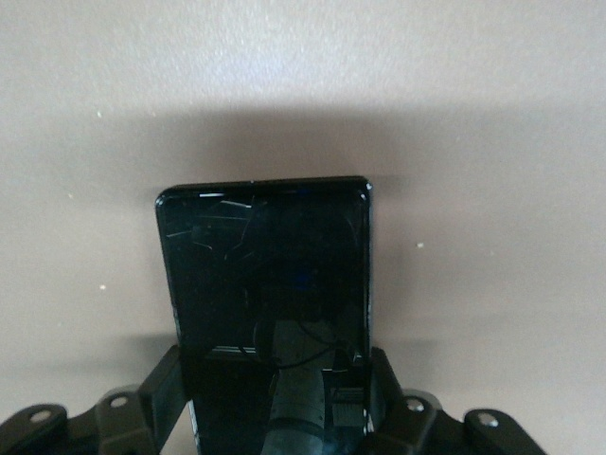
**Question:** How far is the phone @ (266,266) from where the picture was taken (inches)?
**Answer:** 4.9 in

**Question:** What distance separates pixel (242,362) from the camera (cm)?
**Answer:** 13.6 cm

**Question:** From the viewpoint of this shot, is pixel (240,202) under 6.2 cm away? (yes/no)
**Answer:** No

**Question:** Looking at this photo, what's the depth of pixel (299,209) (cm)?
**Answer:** 11.8 cm

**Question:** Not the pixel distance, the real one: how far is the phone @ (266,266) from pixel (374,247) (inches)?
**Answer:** 1.6 in

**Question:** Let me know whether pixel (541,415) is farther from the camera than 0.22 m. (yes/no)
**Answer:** No

